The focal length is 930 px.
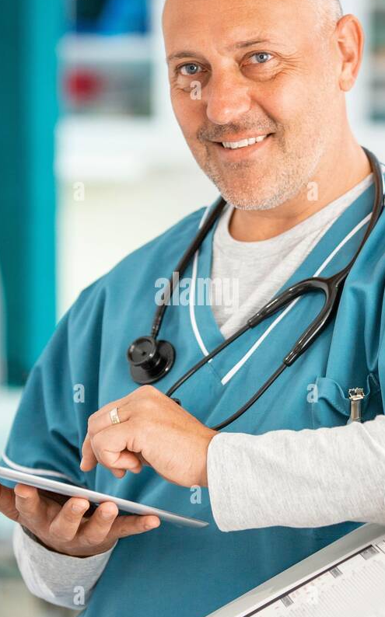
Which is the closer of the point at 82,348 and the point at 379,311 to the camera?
the point at 379,311

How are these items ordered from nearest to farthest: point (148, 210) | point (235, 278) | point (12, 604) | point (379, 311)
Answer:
1. point (379, 311)
2. point (235, 278)
3. point (12, 604)
4. point (148, 210)

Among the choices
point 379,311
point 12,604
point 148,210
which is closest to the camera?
point 379,311

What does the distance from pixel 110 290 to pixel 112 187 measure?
174 cm

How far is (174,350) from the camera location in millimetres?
1058

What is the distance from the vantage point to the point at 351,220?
103cm

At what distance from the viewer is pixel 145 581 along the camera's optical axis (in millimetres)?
987

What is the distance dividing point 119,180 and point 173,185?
0.17 m

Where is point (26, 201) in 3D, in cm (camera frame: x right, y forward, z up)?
(-39, 221, 25)

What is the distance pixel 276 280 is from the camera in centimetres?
105

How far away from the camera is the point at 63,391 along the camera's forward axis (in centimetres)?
119

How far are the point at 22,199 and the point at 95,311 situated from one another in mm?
1100

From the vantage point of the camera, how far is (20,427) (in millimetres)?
1178

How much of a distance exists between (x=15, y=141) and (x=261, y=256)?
4.13 feet

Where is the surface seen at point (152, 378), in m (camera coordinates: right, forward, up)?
(-0.04, 1.05, -0.08)

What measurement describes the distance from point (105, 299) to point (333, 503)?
0.50 meters

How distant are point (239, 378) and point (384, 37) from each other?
71.5 inches

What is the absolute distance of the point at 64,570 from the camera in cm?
102

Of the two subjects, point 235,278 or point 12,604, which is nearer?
point 235,278

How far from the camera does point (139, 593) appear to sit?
0.99 meters

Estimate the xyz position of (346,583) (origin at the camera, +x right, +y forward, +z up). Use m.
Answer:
(0.12, 0.72, -0.21)

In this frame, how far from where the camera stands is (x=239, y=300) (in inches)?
42.0
